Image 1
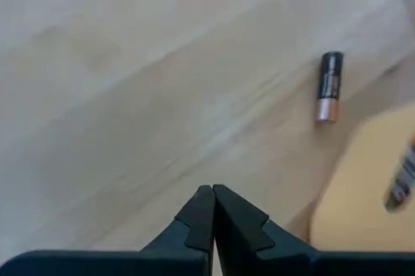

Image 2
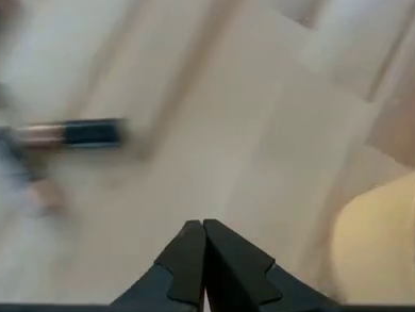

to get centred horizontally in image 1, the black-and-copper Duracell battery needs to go left.
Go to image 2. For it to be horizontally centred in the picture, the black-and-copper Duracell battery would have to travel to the right.
